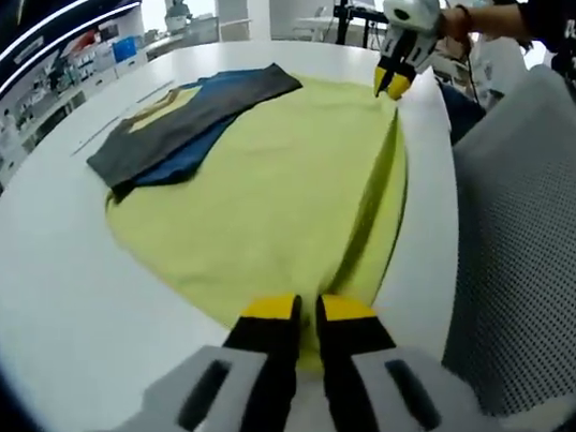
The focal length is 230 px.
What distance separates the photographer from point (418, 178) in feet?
0.605

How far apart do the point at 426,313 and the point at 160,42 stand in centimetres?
353.0

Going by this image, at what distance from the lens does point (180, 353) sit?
10.9 cm

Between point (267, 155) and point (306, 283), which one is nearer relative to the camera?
point (306, 283)

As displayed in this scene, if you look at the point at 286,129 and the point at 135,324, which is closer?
the point at 135,324

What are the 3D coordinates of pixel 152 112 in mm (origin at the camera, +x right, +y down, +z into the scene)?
(-238, -173, 310)

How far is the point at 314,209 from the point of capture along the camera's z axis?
0.170 metres

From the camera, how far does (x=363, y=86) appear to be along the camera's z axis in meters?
0.315

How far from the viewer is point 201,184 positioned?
193 mm

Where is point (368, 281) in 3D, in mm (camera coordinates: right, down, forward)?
(51, 42, 134)

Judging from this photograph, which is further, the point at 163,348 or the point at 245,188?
the point at 245,188

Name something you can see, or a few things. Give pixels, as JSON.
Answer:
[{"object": "grey mesh chair", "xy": [554, 227]}, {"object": "white table", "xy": [60, 302]}]

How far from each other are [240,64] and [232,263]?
492mm

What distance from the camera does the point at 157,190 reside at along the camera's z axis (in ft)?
0.635

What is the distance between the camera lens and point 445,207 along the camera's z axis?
0.533ft

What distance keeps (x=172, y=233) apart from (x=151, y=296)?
53 millimetres

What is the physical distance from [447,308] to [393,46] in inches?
13.31

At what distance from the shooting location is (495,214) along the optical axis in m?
0.128
